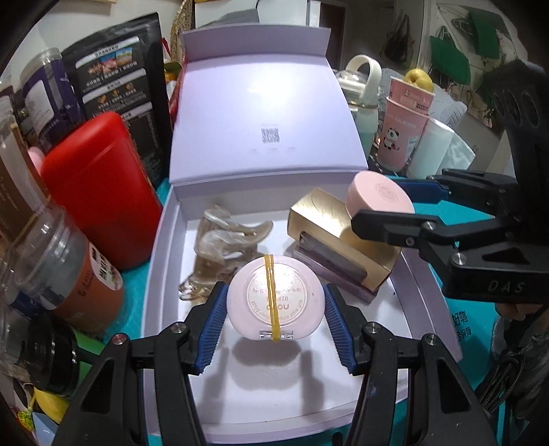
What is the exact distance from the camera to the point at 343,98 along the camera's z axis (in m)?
0.233

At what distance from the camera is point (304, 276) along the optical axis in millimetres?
119

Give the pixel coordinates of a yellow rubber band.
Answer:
(273,303)

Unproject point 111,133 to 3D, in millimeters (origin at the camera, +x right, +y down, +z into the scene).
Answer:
(-135, -82, 122)

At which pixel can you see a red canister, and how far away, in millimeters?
(96,192), 127 millimeters

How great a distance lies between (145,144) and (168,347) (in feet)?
0.840

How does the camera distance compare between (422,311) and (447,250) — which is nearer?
(447,250)

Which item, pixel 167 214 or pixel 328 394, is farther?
pixel 167 214

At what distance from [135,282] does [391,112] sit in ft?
1.461

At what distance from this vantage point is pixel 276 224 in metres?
0.237

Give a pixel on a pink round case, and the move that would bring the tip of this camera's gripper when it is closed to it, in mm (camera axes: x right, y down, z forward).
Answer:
(377, 197), offset (65, -56, -12)

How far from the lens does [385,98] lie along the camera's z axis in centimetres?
29.0

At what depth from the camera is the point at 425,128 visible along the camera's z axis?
263 mm

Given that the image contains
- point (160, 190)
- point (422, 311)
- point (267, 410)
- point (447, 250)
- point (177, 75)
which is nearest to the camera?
point (447, 250)

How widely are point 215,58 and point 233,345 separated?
14.58 inches

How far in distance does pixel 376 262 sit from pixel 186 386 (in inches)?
5.71

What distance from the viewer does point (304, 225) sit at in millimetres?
179

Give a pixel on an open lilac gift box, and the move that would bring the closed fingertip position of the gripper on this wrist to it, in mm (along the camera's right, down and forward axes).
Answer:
(161, 260), offset (-92, -11, 25)

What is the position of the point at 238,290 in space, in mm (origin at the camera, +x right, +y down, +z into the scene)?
(-19, 32, 111)

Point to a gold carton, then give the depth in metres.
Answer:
(329,226), 0.166 metres

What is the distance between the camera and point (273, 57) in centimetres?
23.9

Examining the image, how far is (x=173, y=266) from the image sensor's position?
0.581 feet
